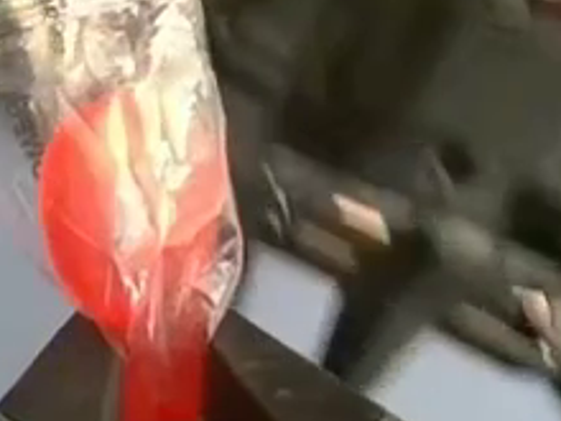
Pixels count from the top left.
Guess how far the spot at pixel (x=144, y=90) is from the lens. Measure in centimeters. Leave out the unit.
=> 11.2
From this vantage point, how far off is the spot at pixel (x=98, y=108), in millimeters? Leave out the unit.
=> 108
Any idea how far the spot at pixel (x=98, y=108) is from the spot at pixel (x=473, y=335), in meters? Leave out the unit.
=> 0.662
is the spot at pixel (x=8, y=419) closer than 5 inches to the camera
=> Yes
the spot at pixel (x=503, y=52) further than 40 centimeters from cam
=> No
